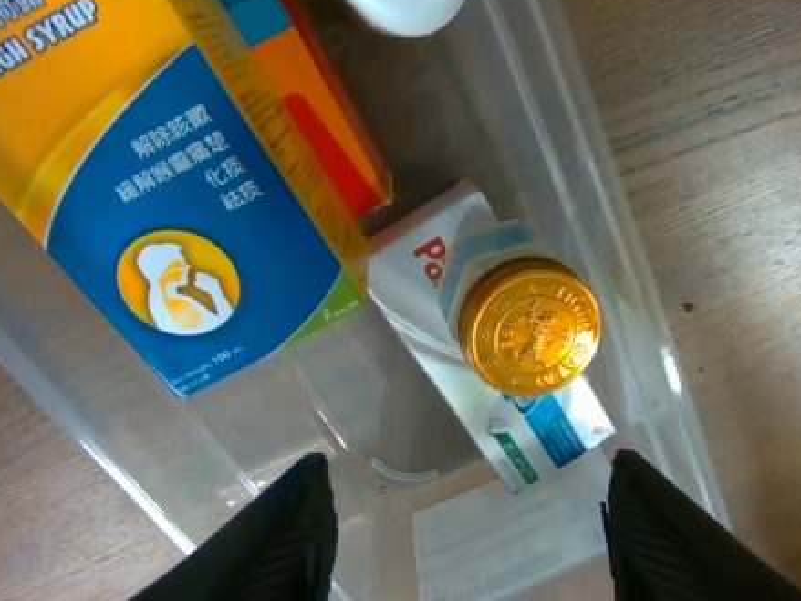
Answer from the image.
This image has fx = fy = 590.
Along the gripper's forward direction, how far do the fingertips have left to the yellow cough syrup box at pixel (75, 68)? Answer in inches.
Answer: ~2.0 inches
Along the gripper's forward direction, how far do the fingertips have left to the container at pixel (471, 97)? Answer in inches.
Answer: ~5.9 inches
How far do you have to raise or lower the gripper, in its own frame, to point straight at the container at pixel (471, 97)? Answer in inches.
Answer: 1.4 inches up
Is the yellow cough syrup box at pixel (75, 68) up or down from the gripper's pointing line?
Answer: up
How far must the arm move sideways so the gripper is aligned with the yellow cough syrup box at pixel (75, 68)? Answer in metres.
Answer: 0.077 metres left
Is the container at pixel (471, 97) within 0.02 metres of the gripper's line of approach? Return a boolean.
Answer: false
